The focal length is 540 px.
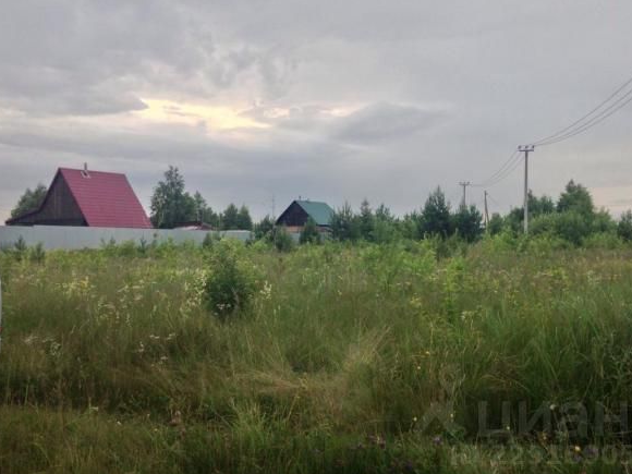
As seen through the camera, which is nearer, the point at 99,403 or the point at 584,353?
the point at 584,353

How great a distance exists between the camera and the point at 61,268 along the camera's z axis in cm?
1070

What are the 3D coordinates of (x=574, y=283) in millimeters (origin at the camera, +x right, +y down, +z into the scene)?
(2703, 490, 5613)

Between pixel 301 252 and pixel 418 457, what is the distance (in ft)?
40.2

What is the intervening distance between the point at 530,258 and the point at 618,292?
6.48 m

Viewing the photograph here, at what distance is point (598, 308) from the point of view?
3.58 m

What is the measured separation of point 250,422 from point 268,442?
1.36 ft

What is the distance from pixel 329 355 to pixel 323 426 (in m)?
1.13

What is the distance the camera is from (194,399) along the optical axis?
12.0 feet

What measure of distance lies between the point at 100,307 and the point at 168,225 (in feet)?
206

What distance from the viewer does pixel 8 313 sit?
19.3ft

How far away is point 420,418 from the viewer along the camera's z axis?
307 cm

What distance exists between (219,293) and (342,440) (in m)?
2.92

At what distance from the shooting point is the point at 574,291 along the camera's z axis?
4.80m

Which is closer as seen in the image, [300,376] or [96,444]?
[96,444]

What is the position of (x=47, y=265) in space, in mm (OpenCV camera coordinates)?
(-5547, 582, 11451)

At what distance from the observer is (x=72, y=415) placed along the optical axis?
3490 mm

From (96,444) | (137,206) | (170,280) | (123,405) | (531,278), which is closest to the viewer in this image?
(96,444)

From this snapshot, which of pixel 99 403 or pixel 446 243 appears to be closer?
pixel 99 403

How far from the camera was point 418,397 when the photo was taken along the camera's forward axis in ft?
10.5

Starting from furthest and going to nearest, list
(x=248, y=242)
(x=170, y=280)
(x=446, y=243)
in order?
(x=248, y=242) > (x=446, y=243) > (x=170, y=280)

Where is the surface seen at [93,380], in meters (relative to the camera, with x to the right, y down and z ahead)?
(-1.64, 1.06, 4.10)

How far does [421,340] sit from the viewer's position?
389 cm
